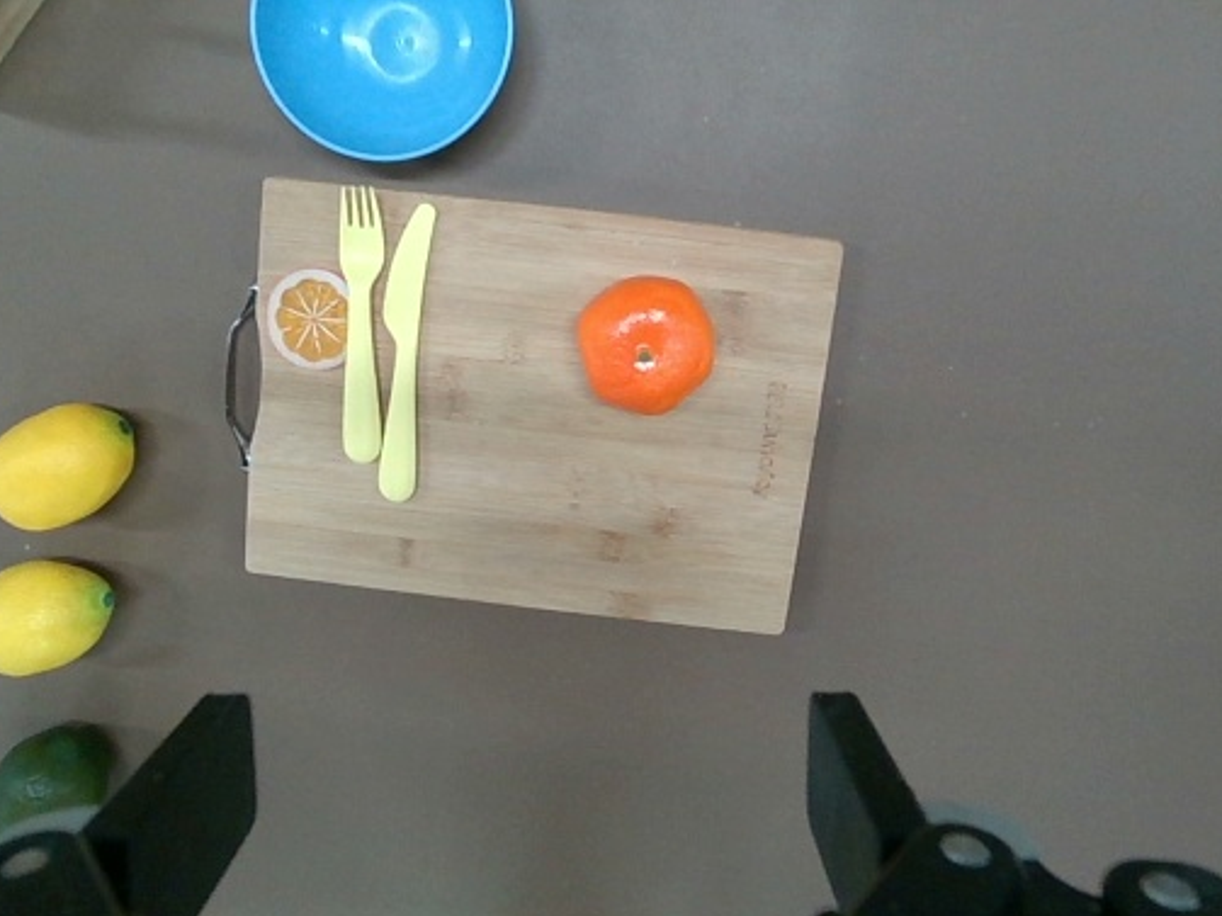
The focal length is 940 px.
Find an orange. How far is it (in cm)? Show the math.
Position in the image: (647, 334)
Endpoints: (612, 288), (681, 402)
Size in pixels = √((681 - 612)² + (402 - 288)²) = 133 px
Physical size ≈ 7.0 cm
Depth = focal length × physical size / size in pixels = 940 × 7.0 / 133 = 49.5 cm
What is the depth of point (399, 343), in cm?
53.8
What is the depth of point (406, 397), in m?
0.543
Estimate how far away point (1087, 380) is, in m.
0.547
